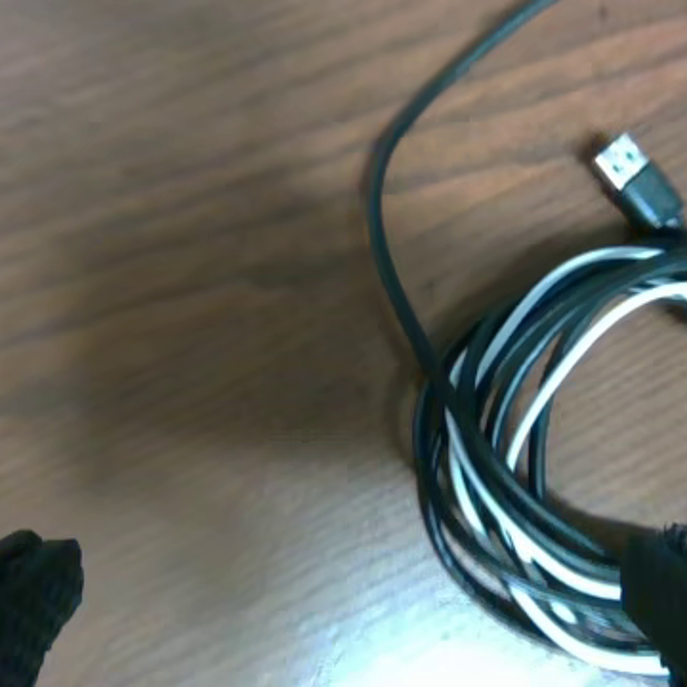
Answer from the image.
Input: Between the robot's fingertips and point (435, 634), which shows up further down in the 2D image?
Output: point (435, 634)
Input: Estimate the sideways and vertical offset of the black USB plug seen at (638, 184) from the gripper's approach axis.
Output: right by 8.7 centimeters, up by 3.4 centimeters
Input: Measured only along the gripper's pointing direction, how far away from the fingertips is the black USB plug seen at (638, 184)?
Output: ~11.8 centimeters
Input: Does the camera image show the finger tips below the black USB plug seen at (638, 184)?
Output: yes
